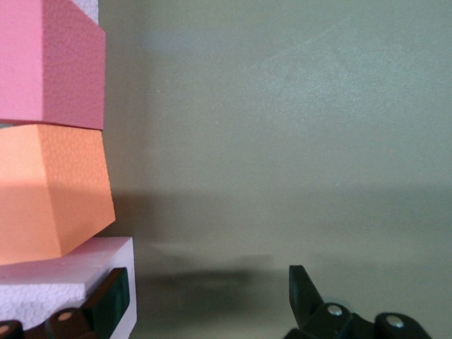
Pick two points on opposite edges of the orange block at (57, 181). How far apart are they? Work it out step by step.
True size: about 6.0 cm
Edges: (57, 126), (57, 256)
Size in the image = 256 - 126 = 130 px
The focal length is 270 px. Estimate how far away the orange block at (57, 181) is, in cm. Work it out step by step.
Depth = focal length * true size / size in the image = 270 * 6.0 / 130 = 12.5 cm
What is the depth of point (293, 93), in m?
0.17
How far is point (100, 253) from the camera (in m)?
0.15
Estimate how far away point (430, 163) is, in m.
0.18
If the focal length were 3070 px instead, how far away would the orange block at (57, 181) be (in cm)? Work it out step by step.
Depth = focal length * true size / size in the image = 3070 * 6.0 / 130 = 141.7 cm
